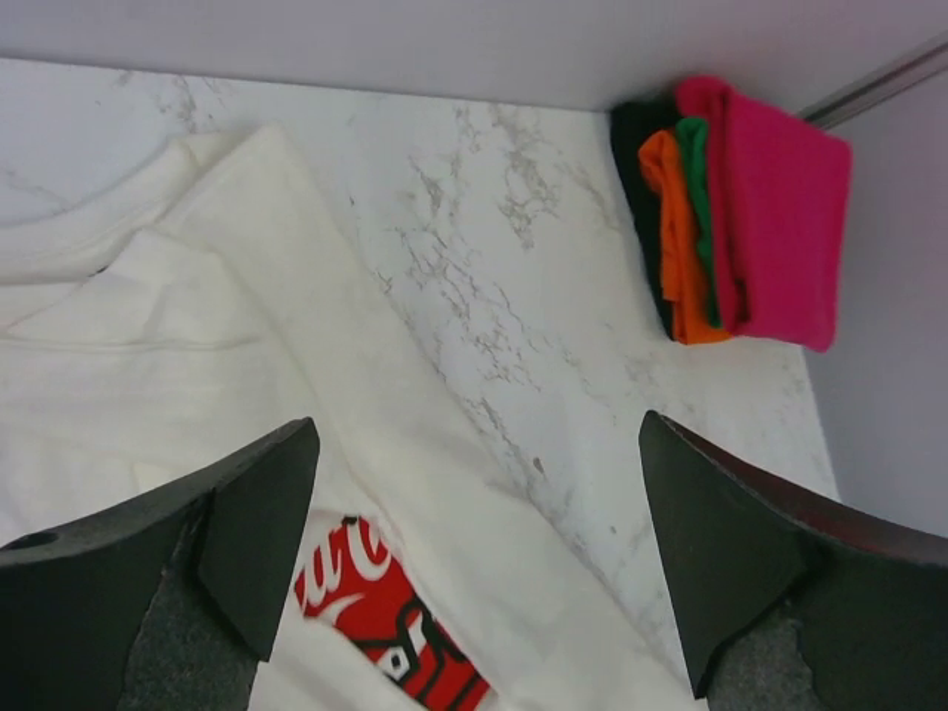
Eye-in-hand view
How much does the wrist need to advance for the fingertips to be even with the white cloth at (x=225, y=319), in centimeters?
Roughly 17.7 centimeters.

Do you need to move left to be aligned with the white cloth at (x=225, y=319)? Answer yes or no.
Yes.

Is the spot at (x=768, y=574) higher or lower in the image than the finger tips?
Lower.

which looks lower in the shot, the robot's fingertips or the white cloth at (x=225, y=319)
The robot's fingertips.

